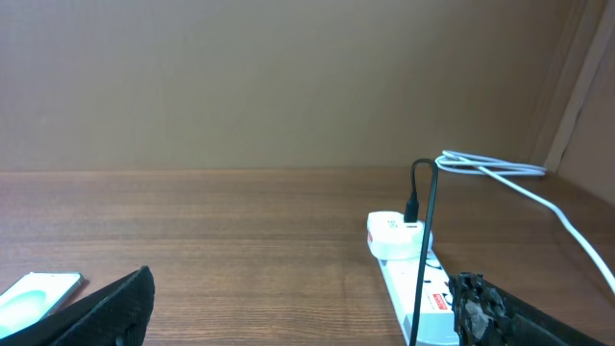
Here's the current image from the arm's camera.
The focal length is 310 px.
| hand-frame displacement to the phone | Left: 0.281 m, then down: 0.179 m, then forward: 0.167 m. |
